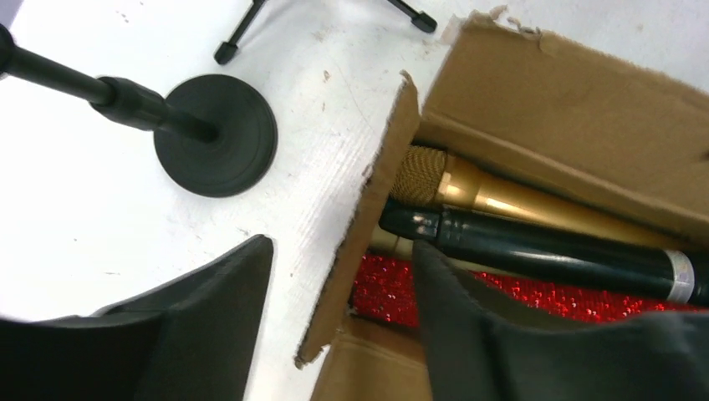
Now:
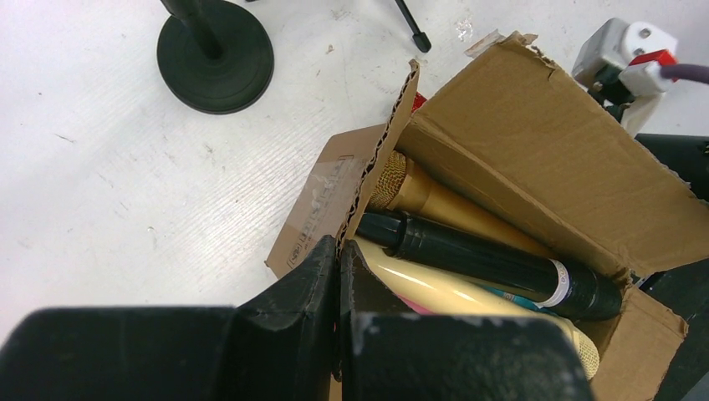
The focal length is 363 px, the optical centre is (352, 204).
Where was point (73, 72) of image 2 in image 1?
[95, 207]
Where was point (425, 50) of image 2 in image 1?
[432, 29]
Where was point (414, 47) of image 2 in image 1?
[417, 32]
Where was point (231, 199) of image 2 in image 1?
[285, 274]
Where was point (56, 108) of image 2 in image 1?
[94, 247]
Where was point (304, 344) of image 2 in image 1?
on the gripper
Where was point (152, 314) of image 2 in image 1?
on the gripper
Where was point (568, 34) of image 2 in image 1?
out of view
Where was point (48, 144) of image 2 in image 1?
[100, 283]
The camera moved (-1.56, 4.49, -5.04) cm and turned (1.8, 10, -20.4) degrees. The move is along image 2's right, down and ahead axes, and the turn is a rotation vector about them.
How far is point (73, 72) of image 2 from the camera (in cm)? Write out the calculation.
Match in image 1: (95, 207)
Lens distortion: small
Without the rotation = (95, 207) rotated by (-1.8, -10, 20.4) degrees = (4, 104)
Disparity in x = 4 - 73 = -69 px
Pixels from centre = 4 - 352 = -348 px
Depth = (focal length * move right - pixels from centre * move ahead) / disparity = (363 * (-1.56) - (-348) * (-5.04)) / (-69) = (-566.28 - 1753.92) / (-69) = -2320.2 / (-69) = 33.6 cm
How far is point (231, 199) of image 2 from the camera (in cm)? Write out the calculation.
Match in image 1: (285, 274)
Lens distortion: small
Without the rotation = (285, 274) rotated by (-1.8, -10, 20.4) degrees = (193, 249)
Disparity in y = 249 - 199 = 50 px
Pixels from centre = 249 - 204 = 45 px
Depth = (focal length * move down - pixels from centre * move ahead) / disparity = (363 * 4.49 - 45 * (-5.04)) / 50 = (1629.87 - (-226.8)) / 50 = 1856.67 / 50 = 37.1 cm
